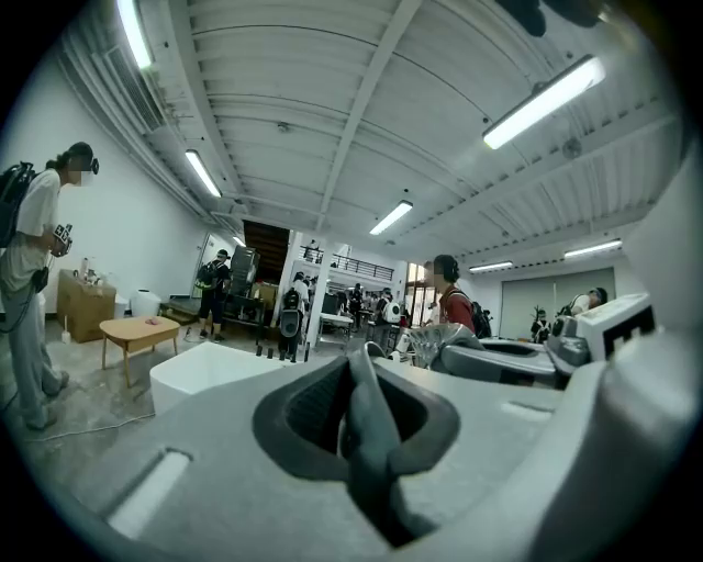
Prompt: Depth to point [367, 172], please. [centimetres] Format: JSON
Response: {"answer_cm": 191.0}

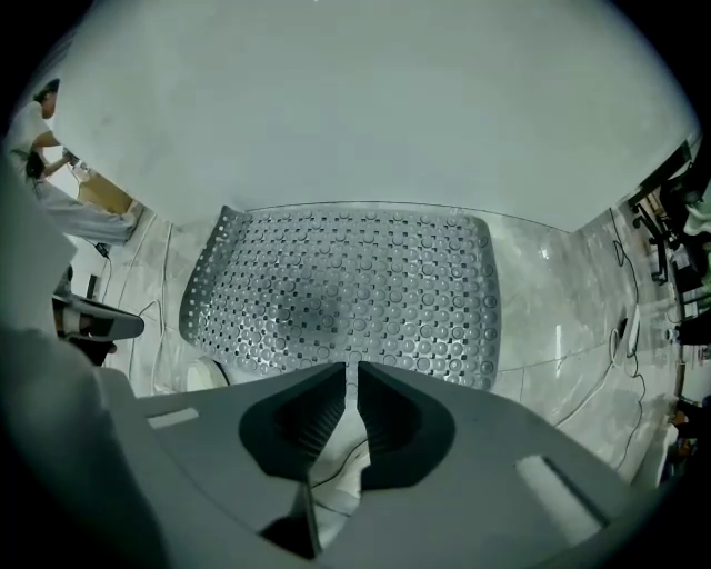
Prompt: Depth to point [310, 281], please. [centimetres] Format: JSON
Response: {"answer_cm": 30.5}

